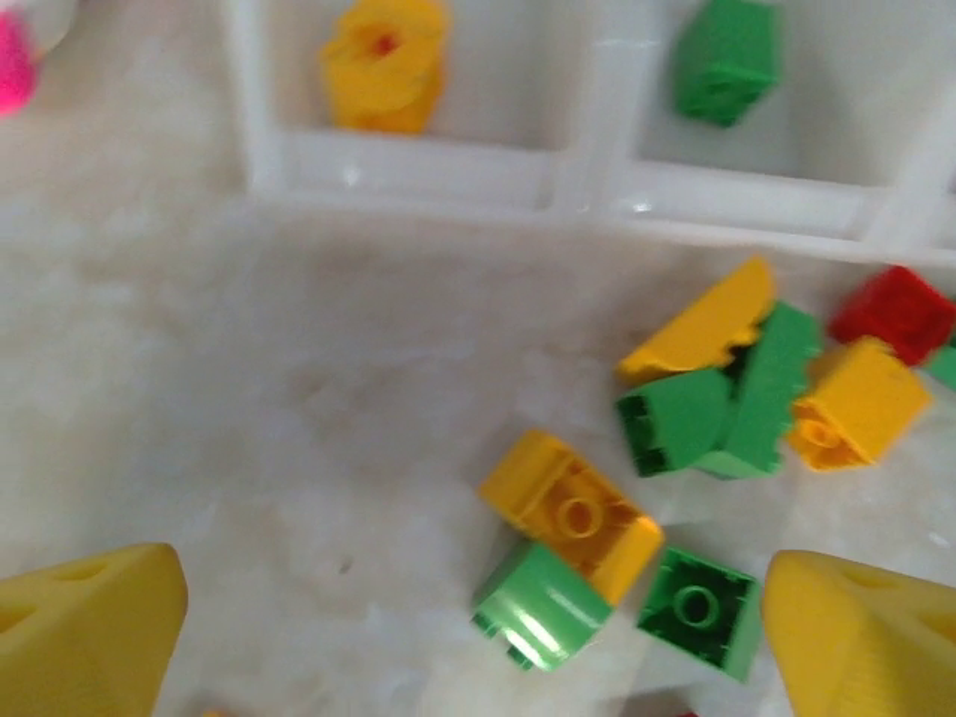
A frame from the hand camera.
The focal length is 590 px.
Prompt: If paint floods the photo upward from the bottom, does the red lego at pixel 898,309 stay clear of it longer than the green brick at pixel 728,63?
Response: no

Prompt: Splitting the picture with one vertical line so the green lego at pixel 702,608 and the red lego at pixel 898,309 land on different sides, which side gets the red lego at pixel 898,309: right or left?
Response: right

Prompt: A curtain is raised over the photo from its bottom edge. Which of the red lego at pixel 898,309 or the green brick at pixel 728,63 gets covered first?
Response: the red lego

Prompt: Camera's view: is leftward or rightward the way to push the yellow lego at pixel 542,489 so it ends up touching the red lego at pixel 898,309?
Response: rightward

Prompt: Suppose the yellow lego at pixel 542,489 is dragged straight away from the green brick at pixel 728,63. Which way does it move in the camera's view, left or right?
Response: left

